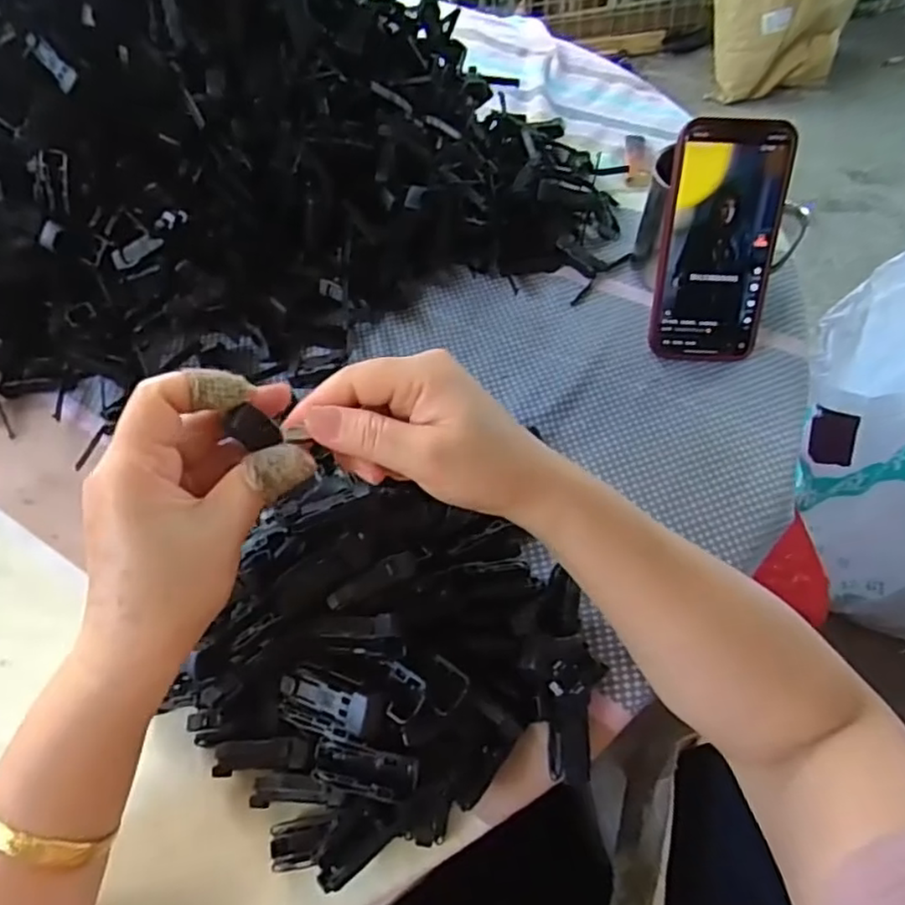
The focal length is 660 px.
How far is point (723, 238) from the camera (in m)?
0.453
